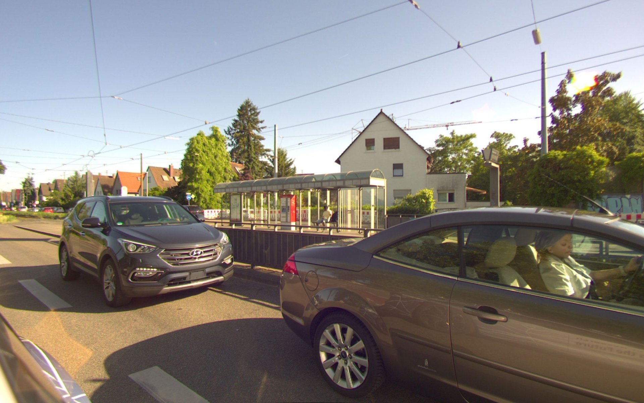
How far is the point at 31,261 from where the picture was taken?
9.27 metres

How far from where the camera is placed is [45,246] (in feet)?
41.9

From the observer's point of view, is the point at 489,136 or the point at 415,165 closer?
the point at 415,165

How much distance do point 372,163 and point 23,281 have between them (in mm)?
32726

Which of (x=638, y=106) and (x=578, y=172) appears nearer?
(x=578, y=172)

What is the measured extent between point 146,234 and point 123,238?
1.17 feet

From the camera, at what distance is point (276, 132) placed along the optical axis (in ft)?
124

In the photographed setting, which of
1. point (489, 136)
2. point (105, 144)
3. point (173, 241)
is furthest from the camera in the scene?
point (489, 136)

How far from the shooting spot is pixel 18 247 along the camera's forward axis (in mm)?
12594

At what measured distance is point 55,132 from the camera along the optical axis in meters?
18.1

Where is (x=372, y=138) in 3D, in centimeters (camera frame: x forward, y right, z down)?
(3659, 612, -652)

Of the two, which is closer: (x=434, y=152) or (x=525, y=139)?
(x=525, y=139)

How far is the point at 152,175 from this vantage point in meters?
71.0

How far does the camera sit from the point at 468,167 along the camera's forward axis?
59.1 metres

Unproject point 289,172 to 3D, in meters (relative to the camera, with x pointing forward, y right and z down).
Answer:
(64.25, -5.32, -5.28)

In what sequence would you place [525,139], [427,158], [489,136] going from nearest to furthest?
[525,139] < [427,158] < [489,136]

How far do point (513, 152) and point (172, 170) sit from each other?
6534cm

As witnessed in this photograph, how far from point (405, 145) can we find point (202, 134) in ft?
97.8

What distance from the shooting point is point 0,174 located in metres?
47.4

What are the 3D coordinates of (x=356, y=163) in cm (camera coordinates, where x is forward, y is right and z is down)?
(3711, 435, -398)

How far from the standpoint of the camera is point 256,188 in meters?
19.7

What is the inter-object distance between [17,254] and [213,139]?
40713mm

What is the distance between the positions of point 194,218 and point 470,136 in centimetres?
5400
